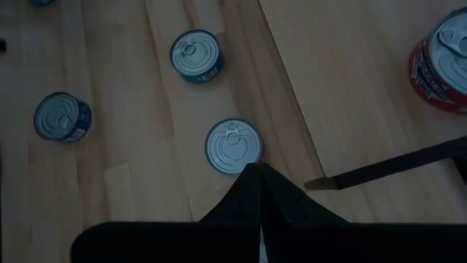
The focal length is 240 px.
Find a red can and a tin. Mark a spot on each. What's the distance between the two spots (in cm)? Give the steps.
Red can: pixel (438, 55), depth ≈ 19.5 cm
Tin: pixel (234, 143), depth ≈ 35.2 cm
Gap in the image plane ≈ 18.8 cm
Depth gap = 35.2 - 19.5 = 15.7 cm
Total distance = √(gap in the image plane² + depth gap²) = √(18.8² + 15.7²) = 24.5 cm
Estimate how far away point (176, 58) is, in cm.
39.8
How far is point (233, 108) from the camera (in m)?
0.396
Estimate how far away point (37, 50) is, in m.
0.480
